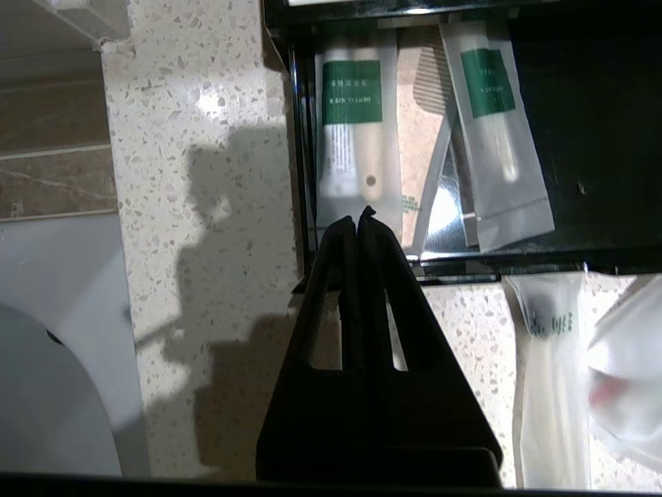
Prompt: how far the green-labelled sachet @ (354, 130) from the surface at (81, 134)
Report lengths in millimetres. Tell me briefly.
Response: ~436 millimetres

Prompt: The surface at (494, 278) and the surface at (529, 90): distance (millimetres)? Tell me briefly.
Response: roughly 93 millimetres

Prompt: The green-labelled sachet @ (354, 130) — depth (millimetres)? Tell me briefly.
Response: Looks like 205 millimetres.

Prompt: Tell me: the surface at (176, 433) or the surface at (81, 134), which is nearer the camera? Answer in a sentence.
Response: The surface at (176, 433) is closer to the camera.

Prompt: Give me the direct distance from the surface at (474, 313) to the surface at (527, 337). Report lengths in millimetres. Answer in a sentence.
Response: They're about 29 millimetres apart.

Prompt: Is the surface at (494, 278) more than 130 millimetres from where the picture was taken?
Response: Yes.

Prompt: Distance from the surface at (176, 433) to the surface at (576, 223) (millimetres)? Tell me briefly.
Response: Best guess: 242 millimetres.

